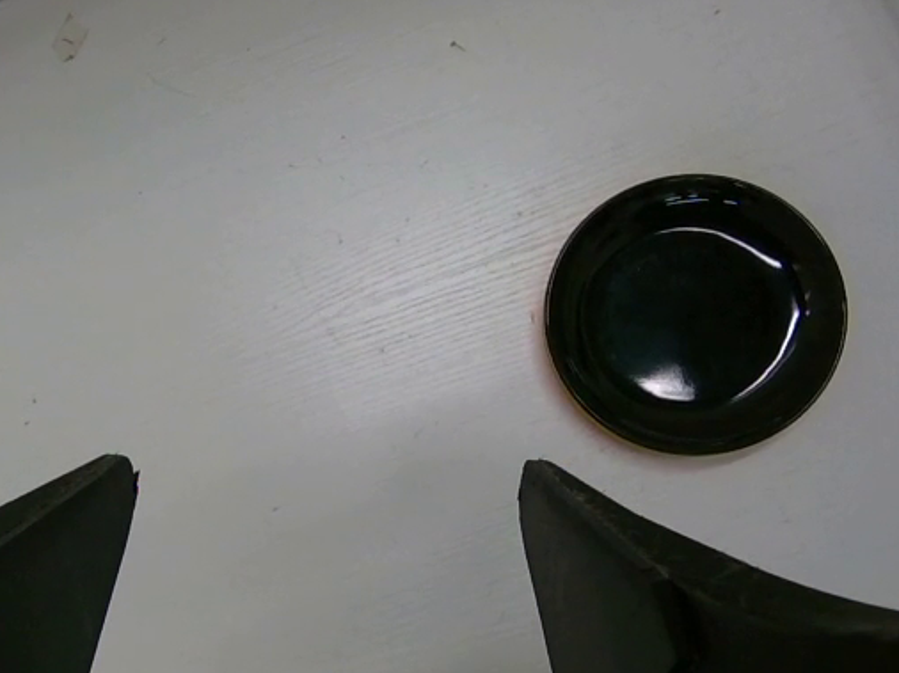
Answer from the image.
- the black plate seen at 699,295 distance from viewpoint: 38 cm
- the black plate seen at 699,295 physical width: 15 cm
